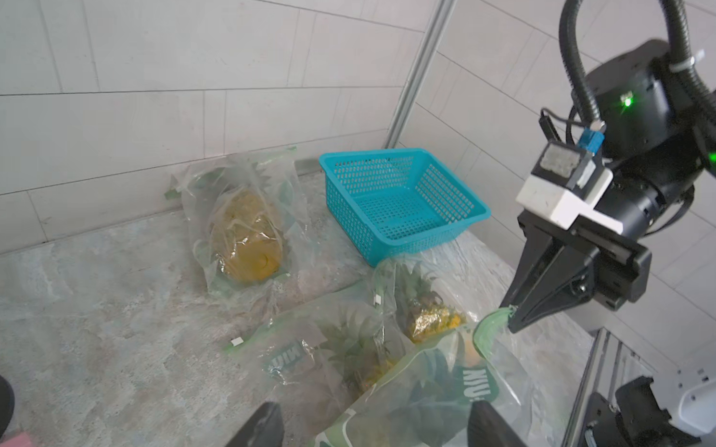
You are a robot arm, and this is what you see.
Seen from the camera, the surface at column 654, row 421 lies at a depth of 40.9 cm.
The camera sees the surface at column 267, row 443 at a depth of 8.3 cm.
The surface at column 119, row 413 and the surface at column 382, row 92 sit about 74.1 cm from each other.
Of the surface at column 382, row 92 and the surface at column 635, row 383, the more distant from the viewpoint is the surface at column 382, row 92.
